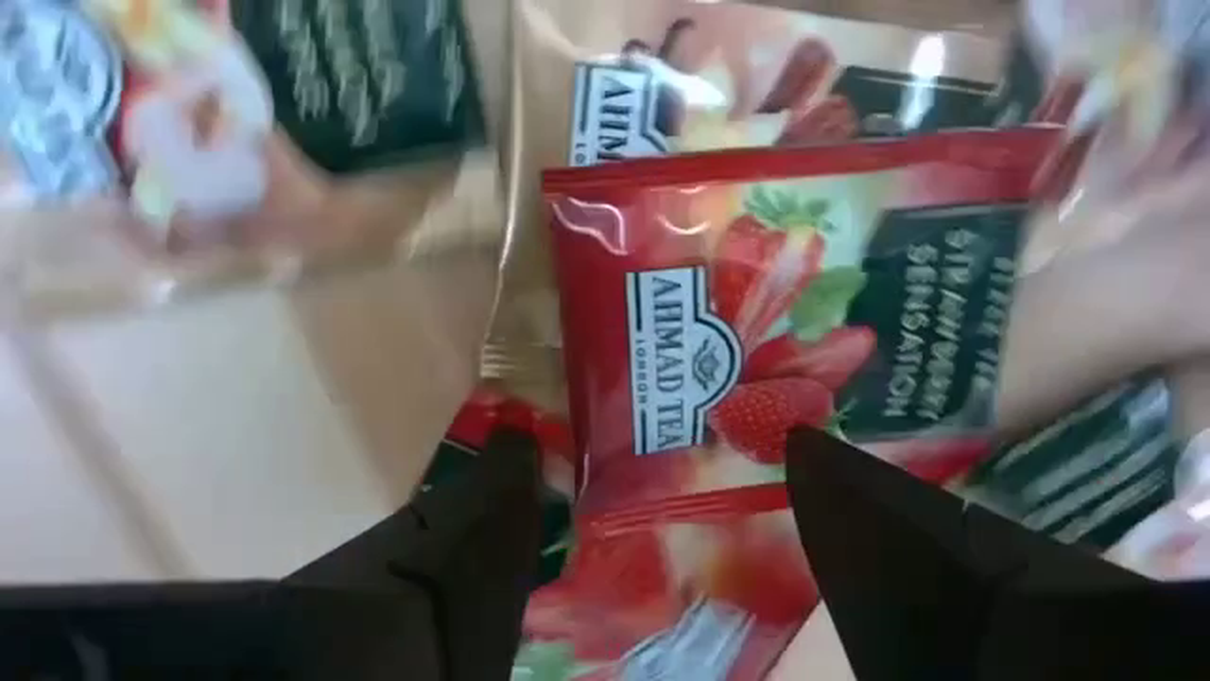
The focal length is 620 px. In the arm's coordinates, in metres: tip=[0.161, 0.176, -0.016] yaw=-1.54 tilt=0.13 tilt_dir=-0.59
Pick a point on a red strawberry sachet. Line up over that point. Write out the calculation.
Red strawberry sachet: pixel (757, 341)
Spot straight below the gripper: (666, 448)
Offset right in the image ≈ 0.013 m
Offset up in the image ≈ 0.022 m
Image right, in the arm's axes = (cos(yaw), sin(yaw)) = (cos(-1.54), sin(-1.54)) = (0.031, -1.000)
Image up, in the arm's axes = (-sin(yaw), cos(yaw)) = (1.000, 0.031)
Move = offset right · image right + offset up · image up = 0.013 · (0.031, -1.000) + 0.022 · (1.000, 0.031) = (0.022, -0.012) m
New position = tip + move = (0.161, 0.176) + (0.022, -0.012) = (0.183, 0.164) m
Distance to move = √(0.022² + (-0.012)²) = 0.025 m
Lined up before moving (within 0.02 m)? 0.025 ≥ 0.02, so no
